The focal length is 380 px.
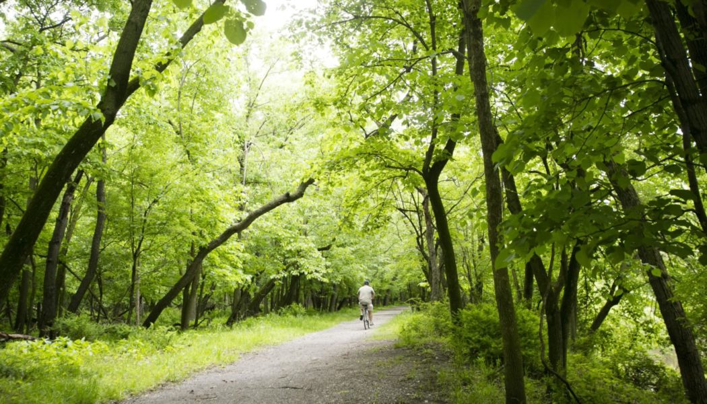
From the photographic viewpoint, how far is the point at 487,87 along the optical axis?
12.1 ft

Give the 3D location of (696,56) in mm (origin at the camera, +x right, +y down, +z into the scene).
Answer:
(1840, -778, 2041)

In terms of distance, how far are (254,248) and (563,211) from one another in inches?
728

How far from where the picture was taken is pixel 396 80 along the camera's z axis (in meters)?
5.72

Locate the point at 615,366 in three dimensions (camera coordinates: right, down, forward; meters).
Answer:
(4.23, 2.66, 6.15)

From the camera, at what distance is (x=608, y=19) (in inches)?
118

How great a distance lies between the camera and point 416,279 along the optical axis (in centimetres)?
2833

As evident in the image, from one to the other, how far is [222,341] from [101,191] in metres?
6.73

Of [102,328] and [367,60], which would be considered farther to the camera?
[102,328]

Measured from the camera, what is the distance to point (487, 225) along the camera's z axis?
420 centimetres

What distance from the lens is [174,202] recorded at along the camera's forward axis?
10.7 m

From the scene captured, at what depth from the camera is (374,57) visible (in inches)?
255

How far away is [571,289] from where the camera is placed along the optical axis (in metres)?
4.78

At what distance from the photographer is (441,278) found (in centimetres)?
1611

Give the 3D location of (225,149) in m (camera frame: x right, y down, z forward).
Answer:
(-4.46, -1.82, 13.30)

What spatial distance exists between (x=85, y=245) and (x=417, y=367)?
16505 mm

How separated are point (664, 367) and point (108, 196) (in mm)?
15474

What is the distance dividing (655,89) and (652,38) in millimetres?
865

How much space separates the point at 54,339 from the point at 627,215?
12148 mm

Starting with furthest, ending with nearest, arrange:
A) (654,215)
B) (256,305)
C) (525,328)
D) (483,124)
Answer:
1. (256,305)
2. (525,328)
3. (483,124)
4. (654,215)

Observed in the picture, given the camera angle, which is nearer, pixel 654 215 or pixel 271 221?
pixel 654 215

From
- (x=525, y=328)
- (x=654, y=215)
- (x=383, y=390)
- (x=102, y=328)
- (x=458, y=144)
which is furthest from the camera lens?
(x=102, y=328)

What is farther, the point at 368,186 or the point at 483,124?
the point at 368,186
